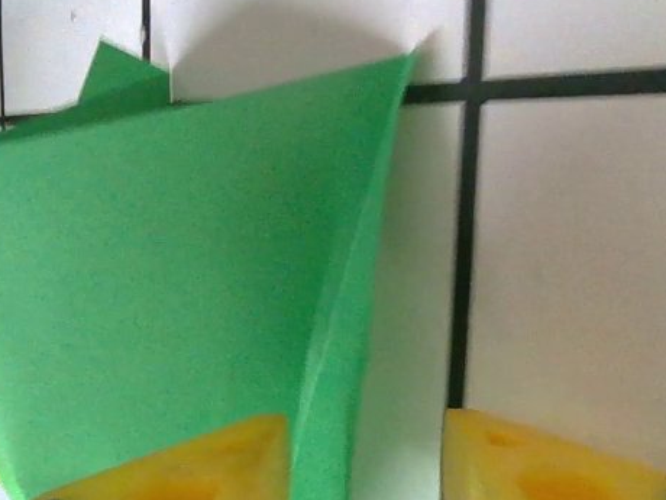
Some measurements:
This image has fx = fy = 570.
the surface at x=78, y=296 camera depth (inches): 4.9
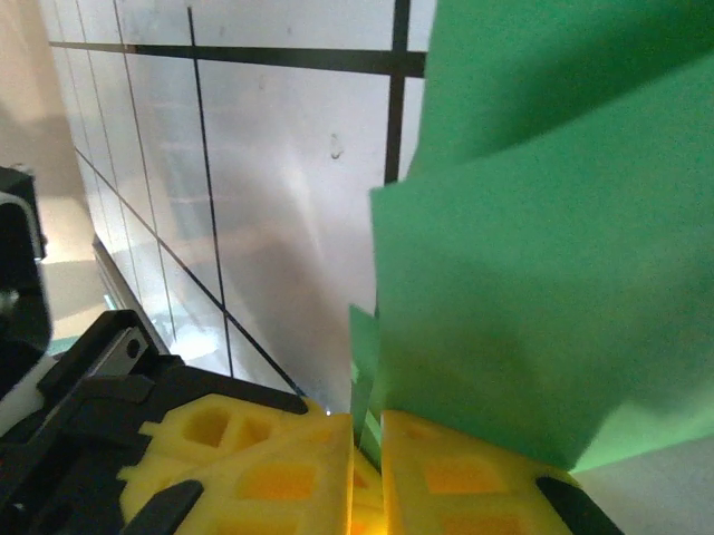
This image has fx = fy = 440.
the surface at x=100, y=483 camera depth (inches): 3.8
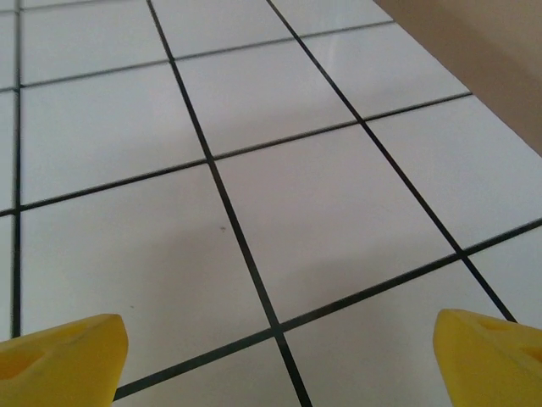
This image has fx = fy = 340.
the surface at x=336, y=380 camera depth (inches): 5.2
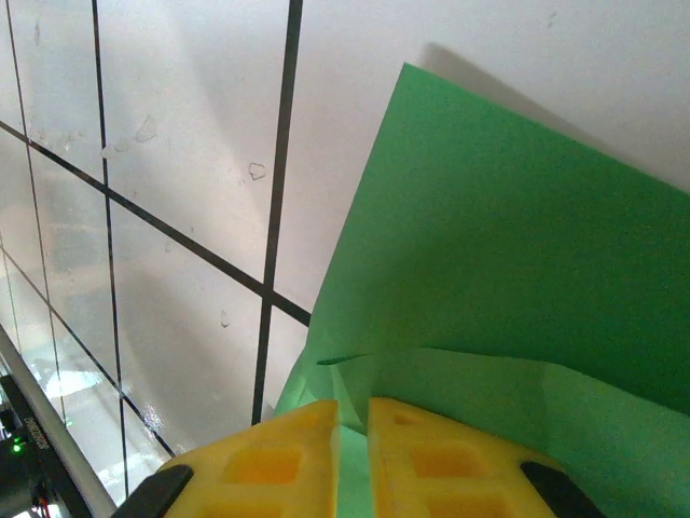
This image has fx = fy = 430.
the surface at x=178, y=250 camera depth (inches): 5.4
